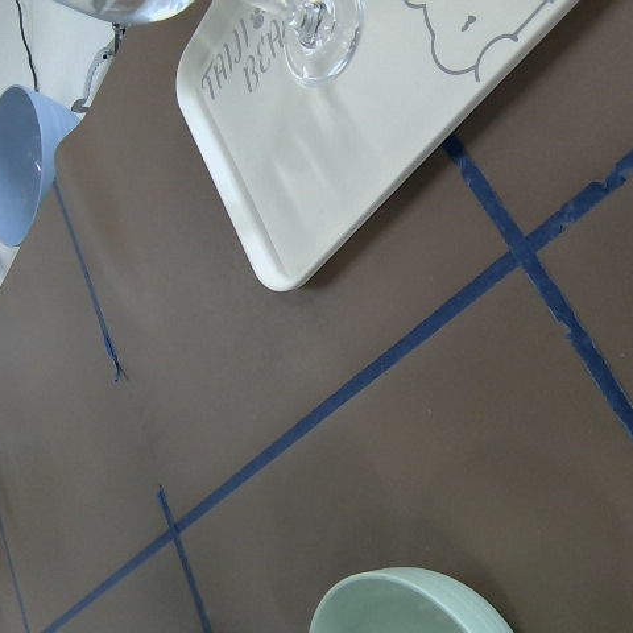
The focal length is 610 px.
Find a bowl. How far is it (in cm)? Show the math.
Position in the image: (396, 599)
Edge pixels: (322, 600), (484, 600)
Apparent span = 484 - 322 = 162 px
Physical span ≈ 8.7 cm
Distance = focal length · physical span / apparent span = 610 · 8.7 / 162 = 32.8 cm
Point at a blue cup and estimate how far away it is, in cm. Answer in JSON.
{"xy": [29, 124], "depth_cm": 77.6}
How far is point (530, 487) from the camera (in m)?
0.31
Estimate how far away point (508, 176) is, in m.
0.31
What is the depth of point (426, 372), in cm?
35.0
